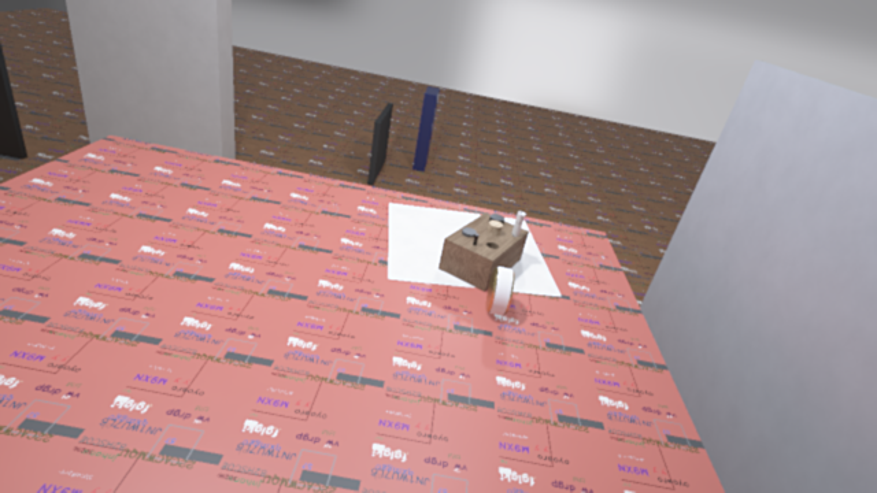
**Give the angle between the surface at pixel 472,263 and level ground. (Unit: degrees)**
90 degrees

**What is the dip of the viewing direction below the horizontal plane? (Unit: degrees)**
29 degrees

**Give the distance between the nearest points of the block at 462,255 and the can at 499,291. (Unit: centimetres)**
1.0 centimeters

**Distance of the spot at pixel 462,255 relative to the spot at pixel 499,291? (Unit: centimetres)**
13.4 centimeters

